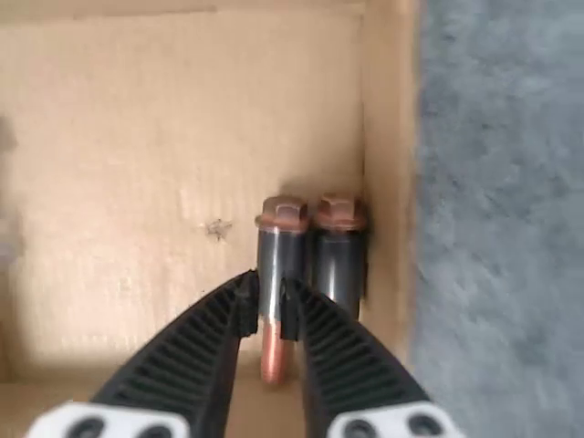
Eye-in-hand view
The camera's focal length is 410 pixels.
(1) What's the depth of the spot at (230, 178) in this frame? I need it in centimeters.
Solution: Roughly 15.9 cm
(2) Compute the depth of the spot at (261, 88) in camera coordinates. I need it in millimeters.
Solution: Roughly 152 mm
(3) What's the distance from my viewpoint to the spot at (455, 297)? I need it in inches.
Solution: Roughly 6.4 in
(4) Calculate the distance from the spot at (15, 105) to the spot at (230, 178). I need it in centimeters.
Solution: Roughly 8.3 cm
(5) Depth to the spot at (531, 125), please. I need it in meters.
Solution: Roughly 0.153 m
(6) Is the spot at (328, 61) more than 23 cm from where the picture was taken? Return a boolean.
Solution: False
